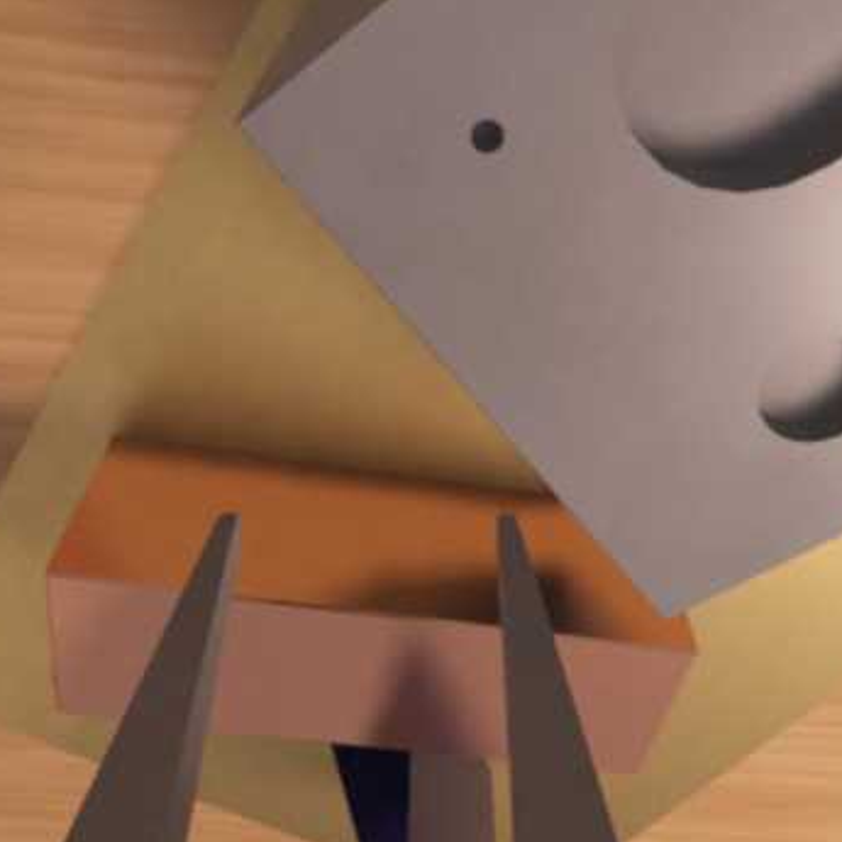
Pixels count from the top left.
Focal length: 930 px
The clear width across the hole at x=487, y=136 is 0.5cm.
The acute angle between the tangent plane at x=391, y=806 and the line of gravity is 0 degrees.
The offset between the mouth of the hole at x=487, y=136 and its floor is 0.4cm.
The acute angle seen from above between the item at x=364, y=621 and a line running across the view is 9 degrees.
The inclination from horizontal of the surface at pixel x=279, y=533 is 90 degrees.
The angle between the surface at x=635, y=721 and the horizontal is 0 degrees.
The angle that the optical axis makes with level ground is 56 degrees.
